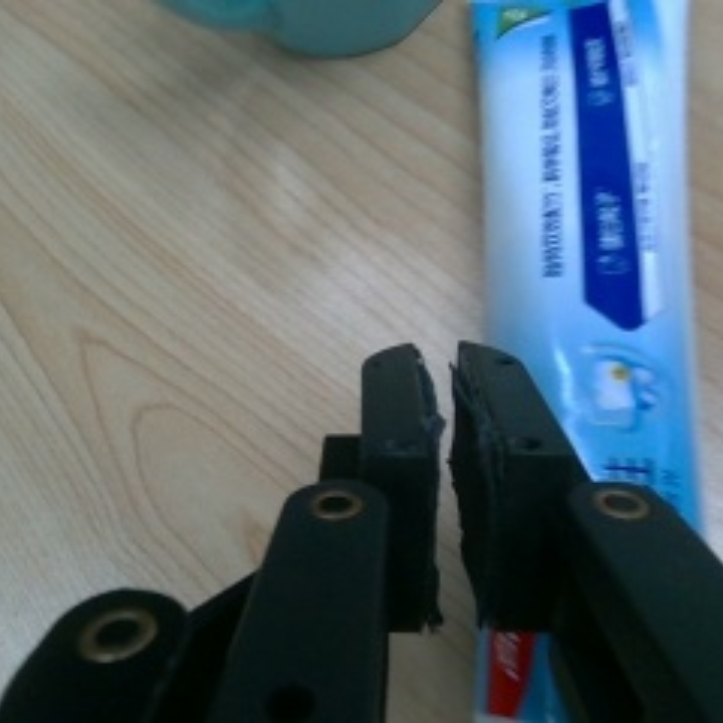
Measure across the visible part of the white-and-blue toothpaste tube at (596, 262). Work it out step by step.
Physical size: about 4.0 cm
Endpoints: (488, 266), (689, 260)
Apparent size = sqrt((689 - 488)^2 + (266 - 260)^2) = 201 px
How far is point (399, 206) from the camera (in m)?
0.172
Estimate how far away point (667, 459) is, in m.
0.105
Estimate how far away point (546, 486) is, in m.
0.073
